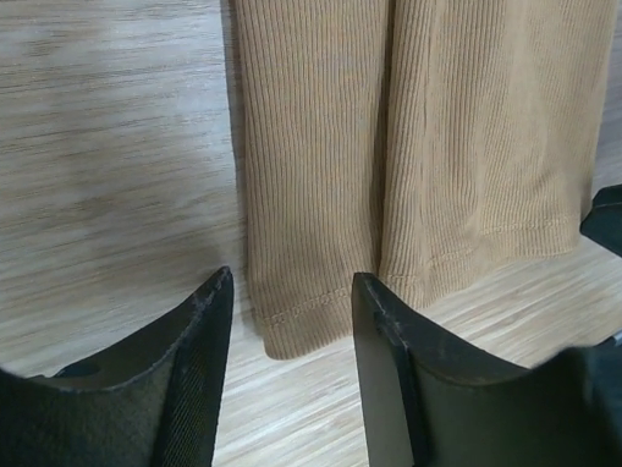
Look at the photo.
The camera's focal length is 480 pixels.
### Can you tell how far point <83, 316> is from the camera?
132 millimeters

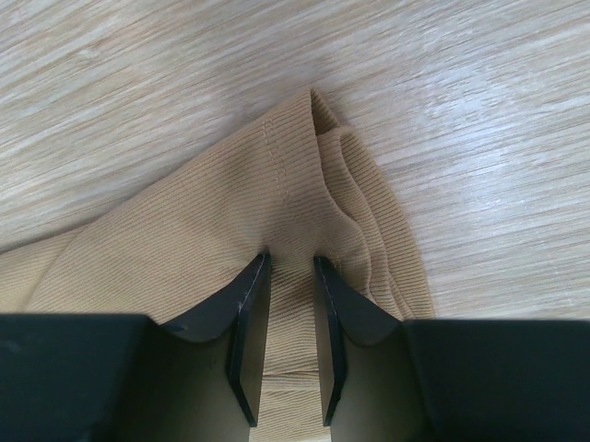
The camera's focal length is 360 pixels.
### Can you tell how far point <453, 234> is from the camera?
140 millimeters

